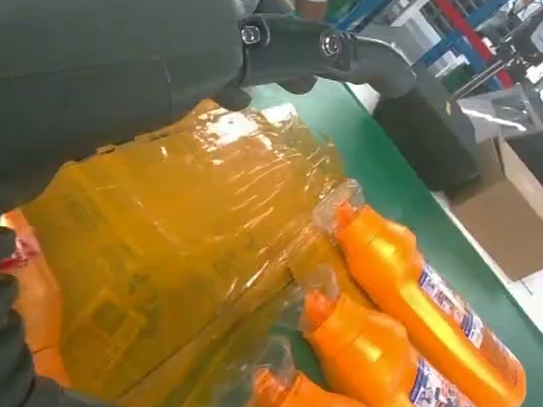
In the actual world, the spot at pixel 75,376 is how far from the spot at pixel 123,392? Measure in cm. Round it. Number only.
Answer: 3
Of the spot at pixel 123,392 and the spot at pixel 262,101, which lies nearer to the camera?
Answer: spot at pixel 123,392
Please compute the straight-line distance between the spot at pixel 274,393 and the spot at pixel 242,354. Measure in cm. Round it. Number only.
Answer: 6
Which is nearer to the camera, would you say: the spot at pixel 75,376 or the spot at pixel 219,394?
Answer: spot at pixel 75,376
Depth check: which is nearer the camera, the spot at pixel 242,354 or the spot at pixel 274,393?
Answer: spot at pixel 274,393
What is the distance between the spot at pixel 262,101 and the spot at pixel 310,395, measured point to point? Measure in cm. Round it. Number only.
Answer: 36
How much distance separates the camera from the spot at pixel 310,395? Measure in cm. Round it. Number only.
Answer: 26
